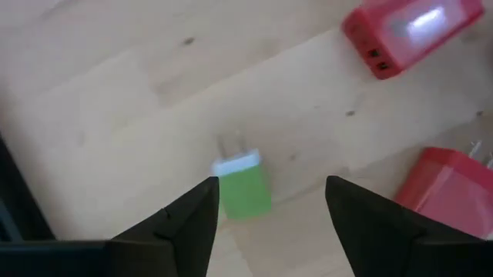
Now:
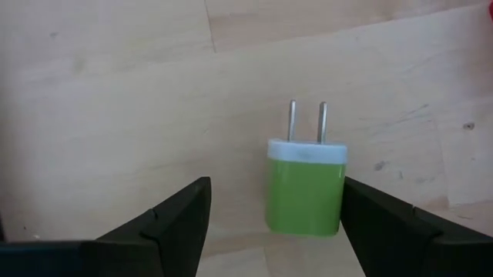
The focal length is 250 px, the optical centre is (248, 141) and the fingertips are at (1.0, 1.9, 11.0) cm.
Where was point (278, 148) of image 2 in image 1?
[217, 169]
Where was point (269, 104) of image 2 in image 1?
[206, 137]
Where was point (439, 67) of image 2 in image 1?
[318, 79]
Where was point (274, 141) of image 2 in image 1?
[214, 165]
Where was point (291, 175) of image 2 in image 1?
[231, 182]
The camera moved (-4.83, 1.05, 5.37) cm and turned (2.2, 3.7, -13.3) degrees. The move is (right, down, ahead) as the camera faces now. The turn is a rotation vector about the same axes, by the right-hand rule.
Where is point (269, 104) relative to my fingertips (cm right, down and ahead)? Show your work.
Same point in image 1: (206, 137)
Lens distortion: small
With the camera's turn undone = (206, 137) rotated by (-2.2, -3.7, 13.3) degrees = (190, 135)
Disparity in x = 190 - 269 = -79 px
Pixels from centre = 190 - 248 = -58 px
Depth = (focal length * move right - pixels from centre * move ahead) / disparity = (250 * (-4.83) - (-58) * 5.37) / (-79) = (-1207.5 - (-311.46)) / (-79) = -896.04 / (-79) = 11.3 cm
Right of the camera = (x - centre x) * depth / focal length = (269 - 248) * 11.3 / 250 = 0.9 cm
Down from the camera = (y - centre y) * depth / focal length = (104 - 141) * 11.3 / 250 = -1.7 cm
From the fingertips = (right, down, depth) - fingertips = (0.9, -1.7, 11.3) - (1.0, 1.9, 11.0) = (-0.1, -3.6, 0.3) cm
If I closed now, would that point be between the fingertips? no
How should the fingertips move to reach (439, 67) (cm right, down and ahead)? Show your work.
Same point in image 1: (318, 79)
Lens distortion: small
With the camera's turn undone = (318, 79) rotated by (-2.2, -3.7, 13.3) degrees = (311, 105)
Disparity in x = 311 - 439 = -128 px
Pixels from centre = 311 - 248 = 63 px
Depth = (focal length * move right - pixels from centre * move ahead) / disparity = (250 * (-4.83) - 63 * 5.37) / (-128) = (-1207.5 - 338.31) / (-128) = -1545.81 / (-128) = 12.1 cm
Right of the camera: about 9.4 cm
Down from the camera: about -3.6 cm
From the fingertips = (right, down, depth) - fingertips = (9.4, -3.6, 12.1) - (1.0, 1.9, 11.0) = (8.4, -5.5, 1.1) cm
If I closed now, would that point be between the fingertips? no
